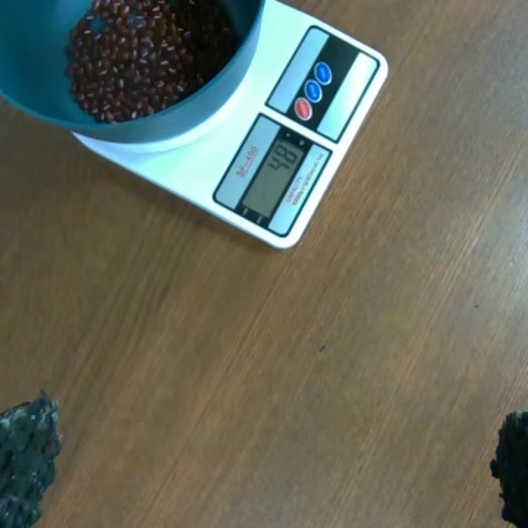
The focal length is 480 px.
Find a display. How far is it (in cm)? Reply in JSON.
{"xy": [282, 162], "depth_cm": 31.7}
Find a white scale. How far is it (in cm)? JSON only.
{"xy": [253, 169], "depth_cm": 31.5}
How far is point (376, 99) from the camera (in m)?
0.340
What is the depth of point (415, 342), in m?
0.312
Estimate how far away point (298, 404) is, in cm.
30.9
